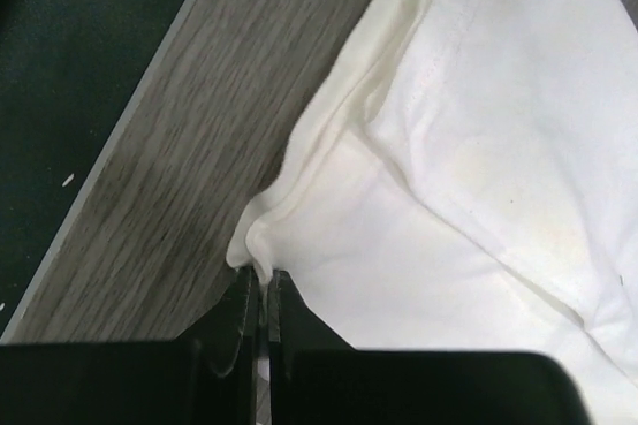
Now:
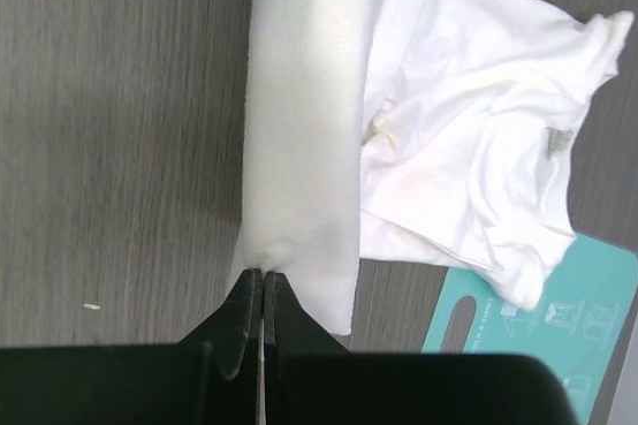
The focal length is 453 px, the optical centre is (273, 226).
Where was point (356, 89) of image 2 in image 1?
moved
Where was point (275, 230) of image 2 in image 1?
moved
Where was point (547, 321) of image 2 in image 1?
out of view
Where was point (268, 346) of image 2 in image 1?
on the gripper
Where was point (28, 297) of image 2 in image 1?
hidden
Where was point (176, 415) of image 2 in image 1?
on the gripper
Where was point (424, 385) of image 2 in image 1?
on the gripper
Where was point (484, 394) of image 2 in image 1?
on the gripper
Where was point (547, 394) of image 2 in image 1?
on the gripper
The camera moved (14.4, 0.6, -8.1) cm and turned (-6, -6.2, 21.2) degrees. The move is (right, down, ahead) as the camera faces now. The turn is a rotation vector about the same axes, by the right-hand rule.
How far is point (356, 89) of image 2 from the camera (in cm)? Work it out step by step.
Match in image 1: it moved, so can't triangulate
Estimated depth ≈ 13.0 cm
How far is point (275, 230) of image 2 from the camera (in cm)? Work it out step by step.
Match in image 1: it moved, so can't triangulate
Estimated depth ≈ 13.8 cm
